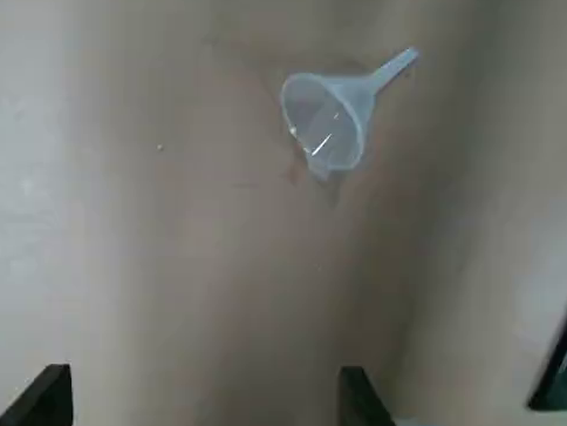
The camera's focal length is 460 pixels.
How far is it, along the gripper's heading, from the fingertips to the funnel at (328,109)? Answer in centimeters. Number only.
27.5

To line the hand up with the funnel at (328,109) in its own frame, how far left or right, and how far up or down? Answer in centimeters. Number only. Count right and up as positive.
+9.0, +12.1

